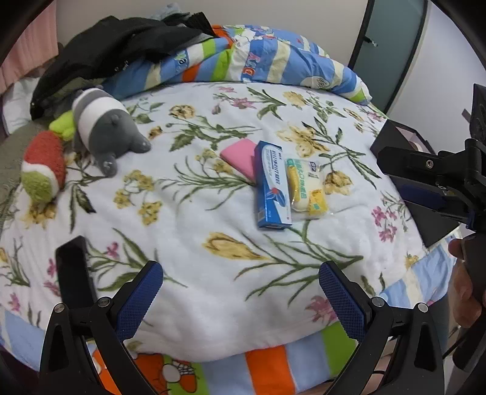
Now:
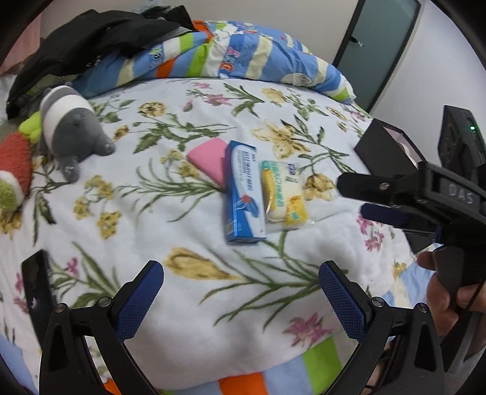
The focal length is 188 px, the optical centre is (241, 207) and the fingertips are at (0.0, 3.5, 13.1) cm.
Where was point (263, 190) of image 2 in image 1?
[288, 184]
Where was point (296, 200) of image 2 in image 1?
[317, 193]
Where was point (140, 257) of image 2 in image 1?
[180, 241]
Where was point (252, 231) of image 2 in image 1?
[280, 218]
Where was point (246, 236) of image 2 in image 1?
[275, 222]
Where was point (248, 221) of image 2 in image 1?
[277, 209]
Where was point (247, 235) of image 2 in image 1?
[276, 221]
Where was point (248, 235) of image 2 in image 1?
[277, 221]
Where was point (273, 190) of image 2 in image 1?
[297, 184]
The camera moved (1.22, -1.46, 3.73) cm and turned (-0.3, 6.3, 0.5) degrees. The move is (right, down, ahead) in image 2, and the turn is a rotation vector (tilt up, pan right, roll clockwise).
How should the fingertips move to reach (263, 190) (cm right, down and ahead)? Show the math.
Match in image 1: (288, 184)
Lens distortion: small
Corrected for the turn = (288, 184) rotated by (0.3, -6.3, -0.5) degrees = (266, 183)
Parallax in y = 183 - 190 = -7 px, too small to triangulate
Depth ~ 25.5 cm
Right of the camera = (x - centre x) * depth / focal length = (263 - 241) * 25.5 / 188 = 3.0 cm
Down from the camera = (y - centre y) * depth / focal length = (190 - 207) * 25.5 / 188 = -2.3 cm
From the fingertips = (right, down, depth) - fingertips = (3.0, -2.3, 25.5) - (0.0, 3.5, 13.1) = (3.0, -5.8, 12.4) cm
Is that point where the fingertips would close? no
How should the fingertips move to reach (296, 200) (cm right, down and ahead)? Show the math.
Match in image 1: (317, 193)
Lens distortion: small
Corrected for the turn = (317, 193) rotated by (0.3, -6.3, -0.5) degrees = (294, 192)
Parallax in y = 192 - 200 = -8 px, too small to triangulate
Depth ~ 26.1 cm
Right of the camera ~ 7.9 cm
Down from the camera ~ -1.0 cm
From the fingertips = (right, down, depth) - fingertips = (7.9, -1.0, 26.1) - (0.0, 3.5, 13.1) = (7.9, -4.5, 13.0) cm
Is that point where the fingertips would close? no
